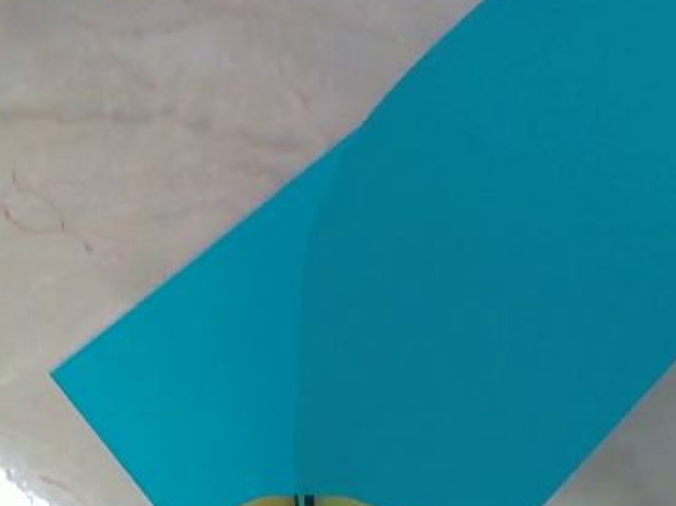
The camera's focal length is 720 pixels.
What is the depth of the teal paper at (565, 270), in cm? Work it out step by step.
True span ≈ 10.4 cm
Edges: (402, 82), (657, 377)
Apparent span = √((657 − 402)² + (377 − 82)²) = 390 px
Depth = focal length × true span / apparent span = 720 × 10.4 / 390 = 19.2 cm
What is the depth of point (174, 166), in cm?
21.0
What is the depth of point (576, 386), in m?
0.181
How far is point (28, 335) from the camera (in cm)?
20.9
